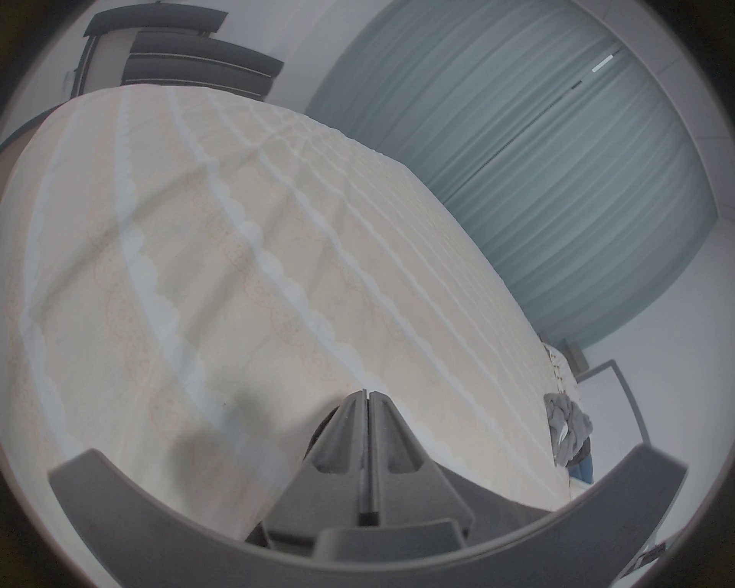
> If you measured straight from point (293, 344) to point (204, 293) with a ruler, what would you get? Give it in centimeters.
roughly 5.9cm
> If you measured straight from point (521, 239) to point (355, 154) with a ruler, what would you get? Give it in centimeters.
roughly 128.5cm
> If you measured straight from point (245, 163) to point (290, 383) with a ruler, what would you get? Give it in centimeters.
roughly 21.1cm
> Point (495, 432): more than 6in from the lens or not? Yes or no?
yes
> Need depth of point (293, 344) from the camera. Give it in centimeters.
roughly 11.3cm
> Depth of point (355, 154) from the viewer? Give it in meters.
roughly 0.476m
